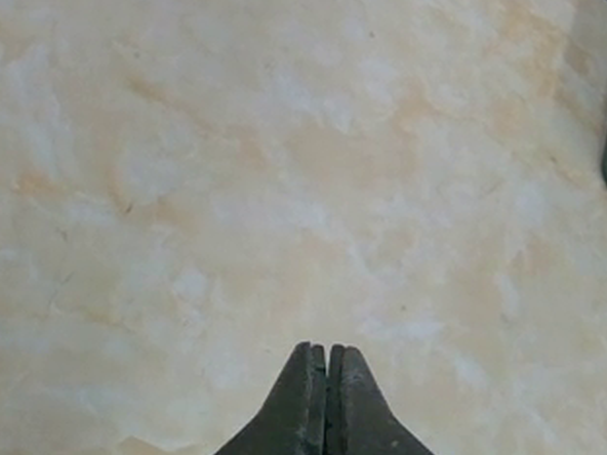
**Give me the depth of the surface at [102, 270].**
Approx. 0.333 m.

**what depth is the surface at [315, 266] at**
Approx. 0.385 m.

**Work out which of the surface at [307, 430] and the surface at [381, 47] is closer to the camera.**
The surface at [307, 430].

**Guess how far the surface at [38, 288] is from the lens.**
Approx. 0.317 m.

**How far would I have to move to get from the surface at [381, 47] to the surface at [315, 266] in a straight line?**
Approx. 0.148 m.

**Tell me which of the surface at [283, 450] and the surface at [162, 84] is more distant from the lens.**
The surface at [162, 84].

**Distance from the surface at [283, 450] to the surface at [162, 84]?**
Approx. 0.308 m.

